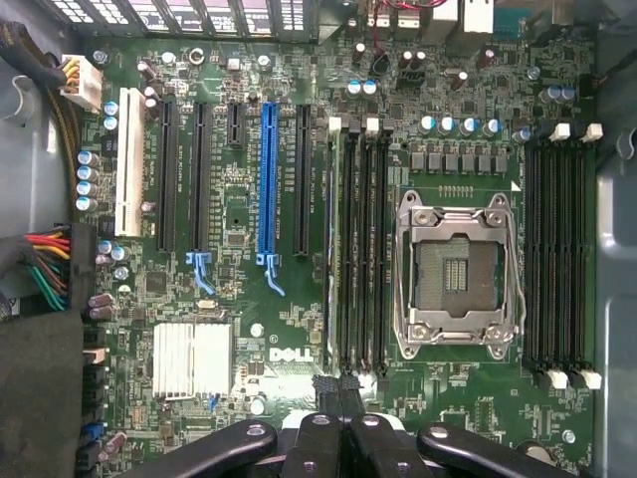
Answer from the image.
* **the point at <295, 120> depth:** 24.5 cm
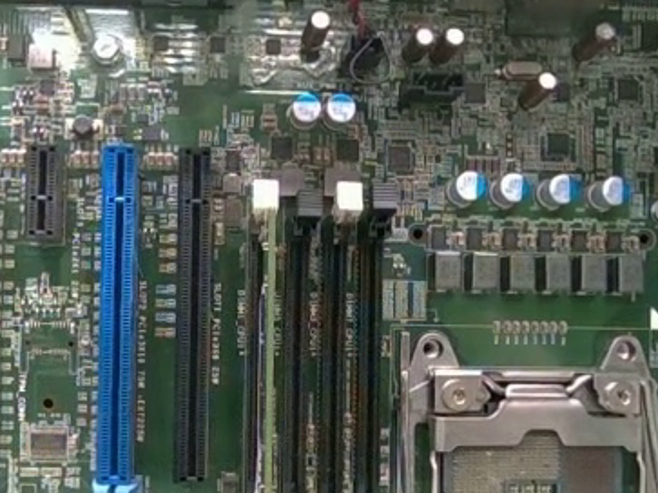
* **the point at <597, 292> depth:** 21.7 cm
